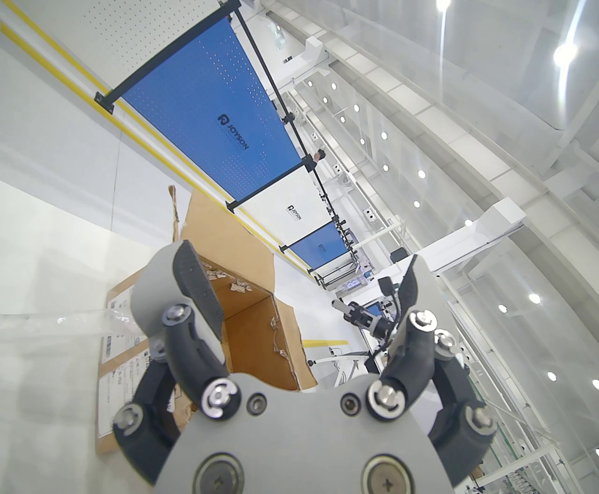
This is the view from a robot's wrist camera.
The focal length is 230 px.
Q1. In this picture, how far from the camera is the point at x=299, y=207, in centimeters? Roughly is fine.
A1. Approx. 322 cm

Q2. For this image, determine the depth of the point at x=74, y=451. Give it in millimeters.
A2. Approx. 224 mm

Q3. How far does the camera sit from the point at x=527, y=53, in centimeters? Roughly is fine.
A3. Approx. 473 cm

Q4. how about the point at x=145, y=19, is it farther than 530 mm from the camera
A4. Yes

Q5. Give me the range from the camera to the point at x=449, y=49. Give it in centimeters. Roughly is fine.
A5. Approx. 631 cm

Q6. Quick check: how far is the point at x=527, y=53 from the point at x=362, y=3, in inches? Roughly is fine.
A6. Approx. 236 in

